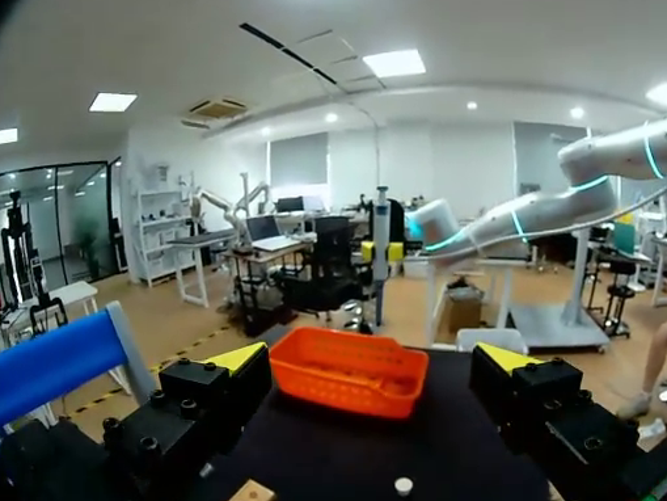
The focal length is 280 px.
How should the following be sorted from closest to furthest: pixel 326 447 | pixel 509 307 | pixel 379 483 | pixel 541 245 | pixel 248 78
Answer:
1. pixel 379 483
2. pixel 326 447
3. pixel 509 307
4. pixel 248 78
5. pixel 541 245

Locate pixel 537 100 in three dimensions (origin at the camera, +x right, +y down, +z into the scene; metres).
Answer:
(2.751, -2.103, 2.649)

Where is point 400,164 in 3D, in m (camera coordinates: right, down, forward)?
(1.234, -1.620, 4.955)

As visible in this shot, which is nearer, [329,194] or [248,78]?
[248,78]

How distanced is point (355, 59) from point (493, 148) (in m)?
3.155

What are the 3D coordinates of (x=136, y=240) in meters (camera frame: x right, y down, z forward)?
(-3.271, -0.140, 3.760)

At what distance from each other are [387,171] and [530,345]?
421.4 centimetres

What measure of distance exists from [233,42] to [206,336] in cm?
265.2

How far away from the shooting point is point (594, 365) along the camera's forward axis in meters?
1.164

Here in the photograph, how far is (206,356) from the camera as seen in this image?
194.0cm

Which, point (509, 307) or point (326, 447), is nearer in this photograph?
point (326, 447)

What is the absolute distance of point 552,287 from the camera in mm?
2620

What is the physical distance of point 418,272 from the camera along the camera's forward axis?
3587 millimetres

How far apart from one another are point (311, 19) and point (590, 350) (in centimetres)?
343.0

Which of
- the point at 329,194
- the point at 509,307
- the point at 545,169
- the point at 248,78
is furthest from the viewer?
the point at 329,194

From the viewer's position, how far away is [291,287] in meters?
1.820

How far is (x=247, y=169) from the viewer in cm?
598.9

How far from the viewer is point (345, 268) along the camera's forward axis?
6.885 ft

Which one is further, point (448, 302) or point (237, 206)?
point (237, 206)

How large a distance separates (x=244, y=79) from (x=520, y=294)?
4099mm

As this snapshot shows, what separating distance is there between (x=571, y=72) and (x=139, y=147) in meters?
6.221

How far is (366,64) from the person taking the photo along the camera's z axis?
2.608 meters

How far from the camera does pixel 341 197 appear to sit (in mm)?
5655
